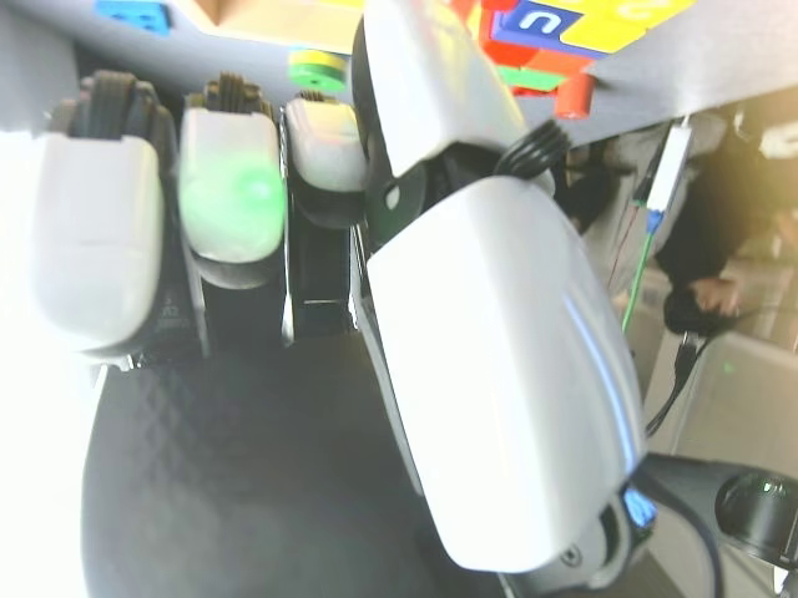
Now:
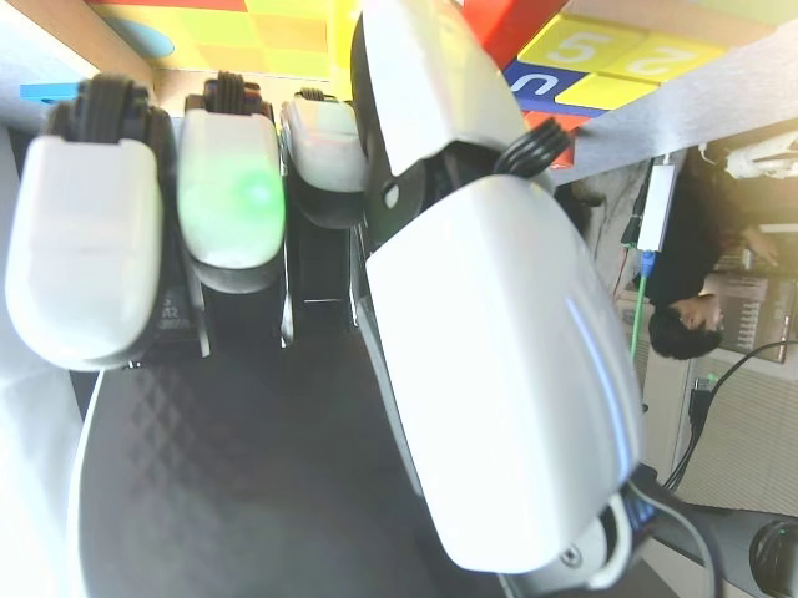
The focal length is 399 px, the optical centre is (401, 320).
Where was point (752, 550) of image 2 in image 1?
[719, 497]
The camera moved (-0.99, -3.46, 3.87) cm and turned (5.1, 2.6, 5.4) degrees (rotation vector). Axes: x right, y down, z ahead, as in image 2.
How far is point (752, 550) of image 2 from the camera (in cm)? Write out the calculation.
Match in image 1: (719, 497)
Lens distortion: too large to triangulate
Depth ≈ 36.1 cm
